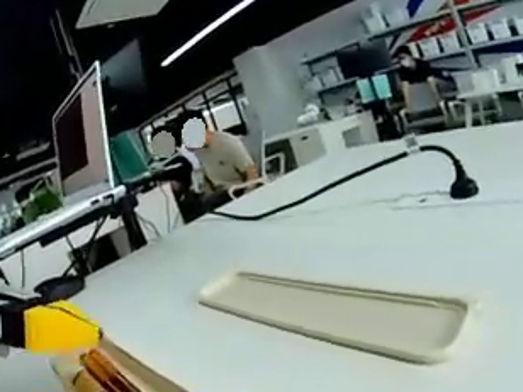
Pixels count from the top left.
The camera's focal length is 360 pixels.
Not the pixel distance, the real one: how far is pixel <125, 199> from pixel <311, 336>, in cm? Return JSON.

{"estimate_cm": 48.7}

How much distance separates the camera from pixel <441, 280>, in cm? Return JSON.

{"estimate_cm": 22.8}

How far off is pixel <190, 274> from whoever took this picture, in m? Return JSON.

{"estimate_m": 0.414}

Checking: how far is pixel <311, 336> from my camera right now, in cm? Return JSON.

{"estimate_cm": 22.0}

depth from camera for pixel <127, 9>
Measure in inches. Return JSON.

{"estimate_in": 120.7}

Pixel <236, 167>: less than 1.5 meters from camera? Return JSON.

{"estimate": false}

